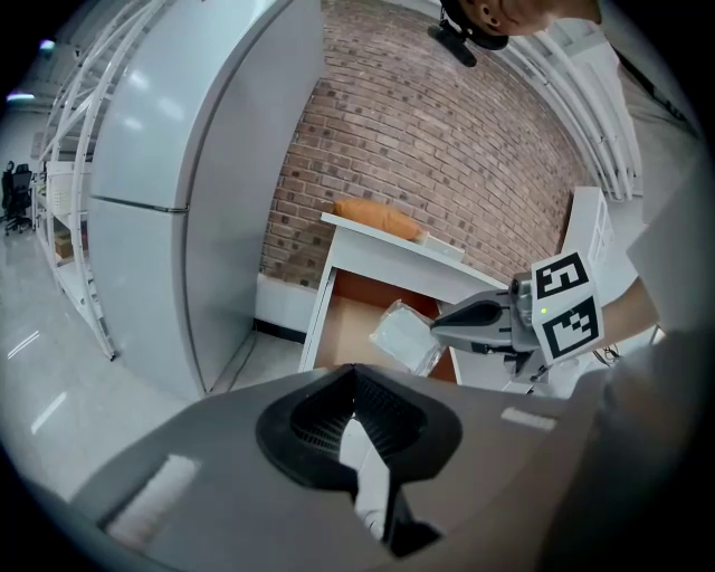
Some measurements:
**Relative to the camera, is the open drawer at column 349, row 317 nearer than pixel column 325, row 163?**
Yep.

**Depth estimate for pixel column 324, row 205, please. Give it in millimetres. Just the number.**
781

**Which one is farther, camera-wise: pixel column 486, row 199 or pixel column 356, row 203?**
pixel column 486, row 199

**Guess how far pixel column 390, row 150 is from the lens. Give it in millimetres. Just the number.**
702

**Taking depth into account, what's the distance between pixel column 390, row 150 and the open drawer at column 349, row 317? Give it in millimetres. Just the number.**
826

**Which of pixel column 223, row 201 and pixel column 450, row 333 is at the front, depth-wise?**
pixel column 450, row 333

